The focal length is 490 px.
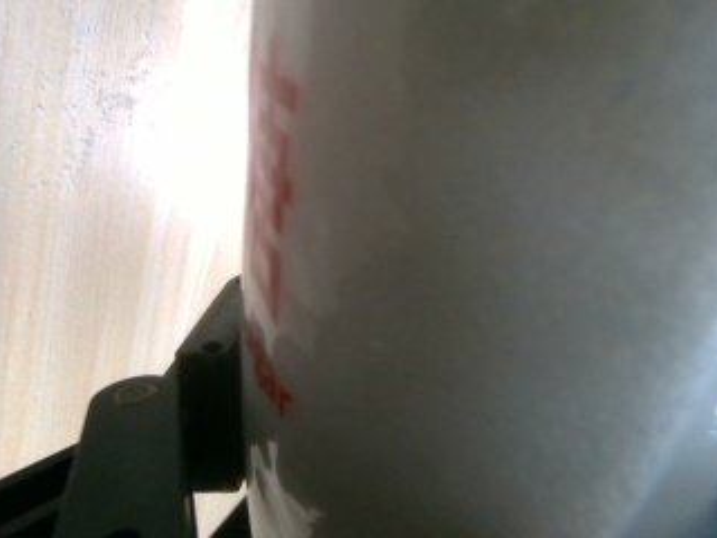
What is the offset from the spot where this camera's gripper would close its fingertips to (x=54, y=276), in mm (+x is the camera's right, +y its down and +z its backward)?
(-116, -4, -59)

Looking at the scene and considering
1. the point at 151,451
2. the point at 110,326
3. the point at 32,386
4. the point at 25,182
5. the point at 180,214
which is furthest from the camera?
the point at 180,214

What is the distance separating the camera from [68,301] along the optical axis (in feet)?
0.592

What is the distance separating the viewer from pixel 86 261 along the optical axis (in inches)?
7.25

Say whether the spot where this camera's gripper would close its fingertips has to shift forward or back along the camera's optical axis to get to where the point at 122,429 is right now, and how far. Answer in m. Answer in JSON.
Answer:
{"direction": "back", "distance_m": 0.049}

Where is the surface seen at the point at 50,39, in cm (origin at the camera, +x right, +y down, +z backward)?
(-9.4, -7.0, -14.9)

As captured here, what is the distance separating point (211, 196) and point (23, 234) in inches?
4.59

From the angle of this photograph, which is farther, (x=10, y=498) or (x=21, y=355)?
(x=21, y=355)

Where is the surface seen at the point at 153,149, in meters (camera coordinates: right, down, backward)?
(-0.087, -0.051, -0.208)

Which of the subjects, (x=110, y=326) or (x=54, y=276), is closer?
(x=54, y=276)

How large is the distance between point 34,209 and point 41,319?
3.9 cm

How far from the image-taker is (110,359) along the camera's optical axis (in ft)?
0.694

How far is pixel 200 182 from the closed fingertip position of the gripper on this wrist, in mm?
172

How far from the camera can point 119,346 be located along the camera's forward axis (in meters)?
0.215

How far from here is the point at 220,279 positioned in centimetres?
29.5

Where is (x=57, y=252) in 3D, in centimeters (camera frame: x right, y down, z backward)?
(-10.5, -0.6, -17.0)

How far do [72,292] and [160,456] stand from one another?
5.78 inches

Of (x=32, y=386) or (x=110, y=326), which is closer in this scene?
(x=32, y=386)

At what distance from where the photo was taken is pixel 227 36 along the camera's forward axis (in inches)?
9.58

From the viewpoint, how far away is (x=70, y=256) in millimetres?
176

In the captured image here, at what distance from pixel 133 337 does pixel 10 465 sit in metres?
0.068

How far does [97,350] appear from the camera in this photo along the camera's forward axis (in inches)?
7.94

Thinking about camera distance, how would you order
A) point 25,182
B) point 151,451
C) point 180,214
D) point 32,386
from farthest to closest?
point 180,214, point 32,386, point 25,182, point 151,451

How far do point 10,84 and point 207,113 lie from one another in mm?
108

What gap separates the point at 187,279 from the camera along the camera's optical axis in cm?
25.8

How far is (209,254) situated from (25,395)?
4.79 inches

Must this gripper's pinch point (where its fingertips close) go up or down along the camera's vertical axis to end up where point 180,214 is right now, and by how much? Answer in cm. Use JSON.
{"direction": "up", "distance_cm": 3.3}
